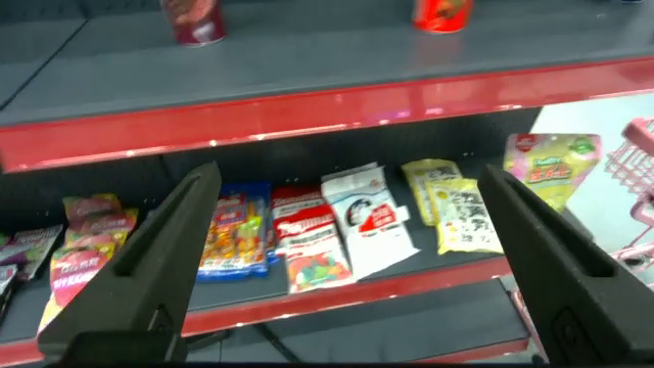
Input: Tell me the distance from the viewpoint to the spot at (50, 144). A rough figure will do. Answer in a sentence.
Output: It's 304 millimetres away.
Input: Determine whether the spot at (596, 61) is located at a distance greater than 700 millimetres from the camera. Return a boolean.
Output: False
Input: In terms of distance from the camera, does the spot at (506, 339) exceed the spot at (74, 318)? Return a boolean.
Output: True
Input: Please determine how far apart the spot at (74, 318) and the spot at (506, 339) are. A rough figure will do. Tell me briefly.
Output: Straight line: 1105 millimetres.
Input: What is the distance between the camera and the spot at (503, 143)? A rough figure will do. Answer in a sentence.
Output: The spot at (503, 143) sits about 836 millimetres away.
